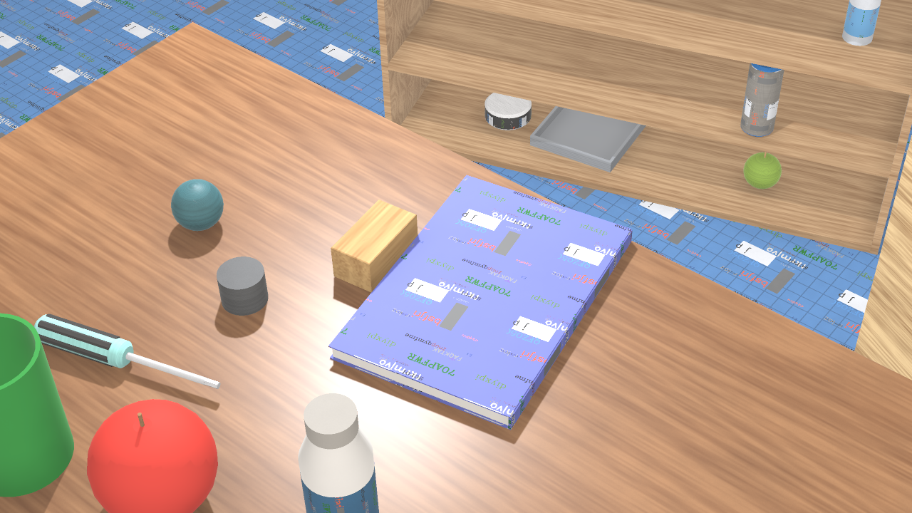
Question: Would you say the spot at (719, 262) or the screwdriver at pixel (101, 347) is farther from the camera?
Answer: spot at (719, 262)

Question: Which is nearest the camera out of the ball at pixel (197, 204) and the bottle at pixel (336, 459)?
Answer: bottle

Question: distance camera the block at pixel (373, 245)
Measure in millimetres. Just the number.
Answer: 999

